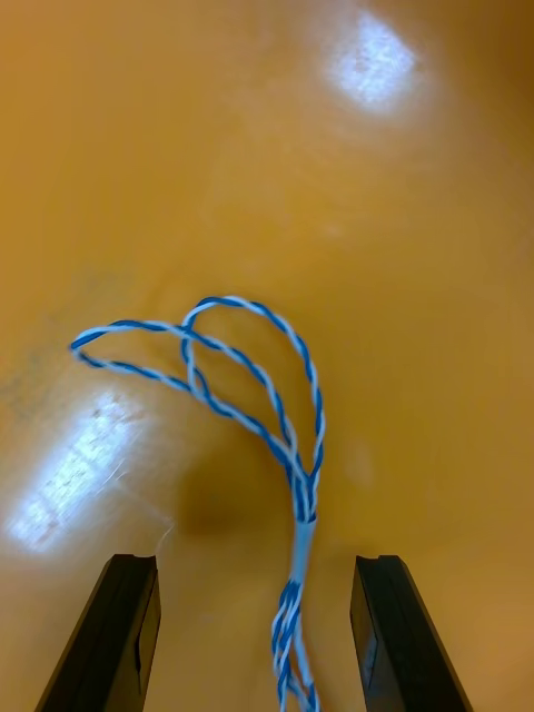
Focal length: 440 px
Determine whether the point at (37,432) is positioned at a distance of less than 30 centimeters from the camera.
yes
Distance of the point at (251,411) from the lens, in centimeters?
About 11.0 centimeters.
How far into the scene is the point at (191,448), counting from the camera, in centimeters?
Roughly 11.4 centimeters from the viewpoint.
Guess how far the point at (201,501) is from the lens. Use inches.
It's 4.6 inches away.
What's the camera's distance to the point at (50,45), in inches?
Its depth is about 3.8 inches.
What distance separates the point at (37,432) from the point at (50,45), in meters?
It comes to 0.092 meters.
